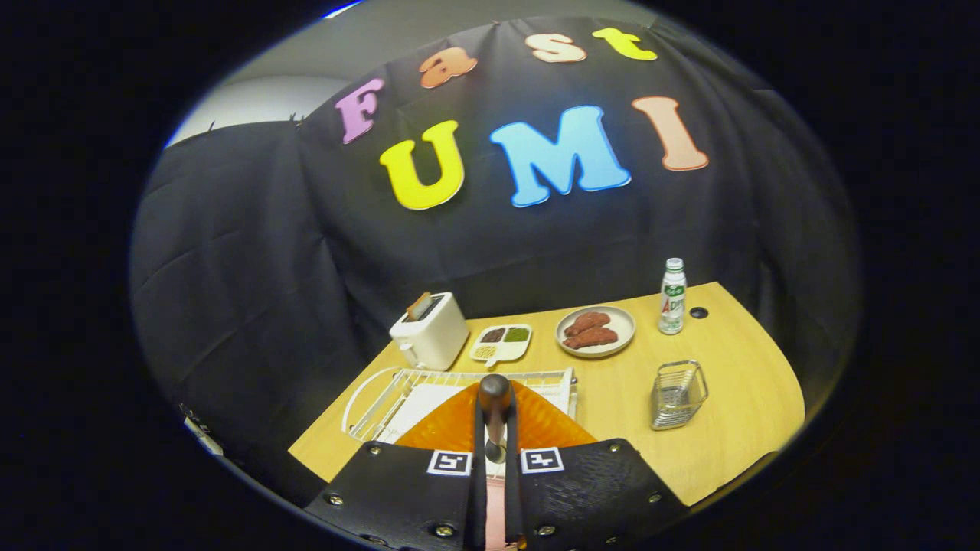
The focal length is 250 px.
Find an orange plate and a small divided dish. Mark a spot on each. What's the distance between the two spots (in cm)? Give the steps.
Orange plate: at (451, 425), depth ≈ 9.0 cm
Small divided dish: at (501, 343), depth ≈ 66.5 cm
Gap across the image ≈ 11.8 cm
Depth gap = 66.5 − 9.0 = 57.5 cm
Straight-line distance = √(gap across the image² + depth gap²) = √(11.8² + 57.5²) = 58.7 cm
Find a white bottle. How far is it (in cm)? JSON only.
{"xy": [671, 296], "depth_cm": 45.4}
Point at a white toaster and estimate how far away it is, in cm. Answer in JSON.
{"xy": [430, 333], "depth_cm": 59.3}
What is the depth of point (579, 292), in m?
0.79
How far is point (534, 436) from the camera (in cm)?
8.3
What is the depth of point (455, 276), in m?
0.87
